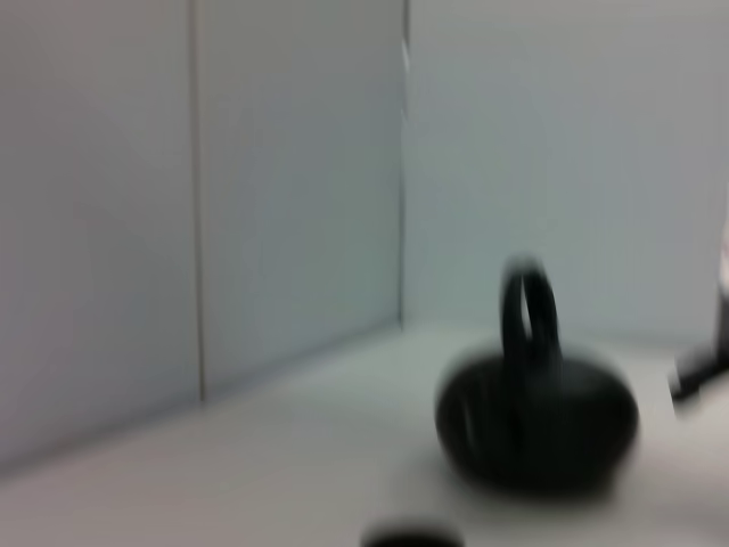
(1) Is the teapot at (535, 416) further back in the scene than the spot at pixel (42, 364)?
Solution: no
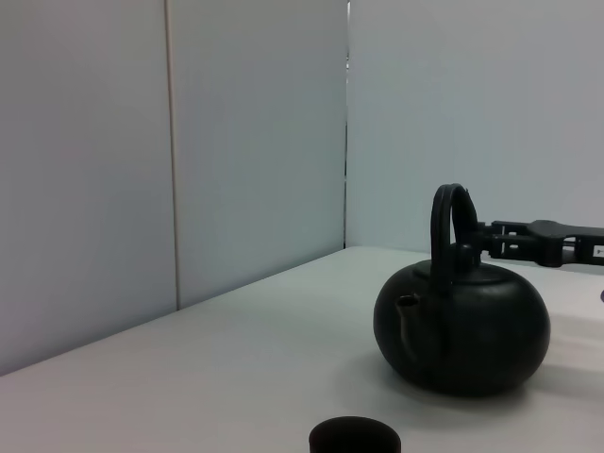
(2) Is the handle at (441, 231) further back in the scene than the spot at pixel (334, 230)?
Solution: no
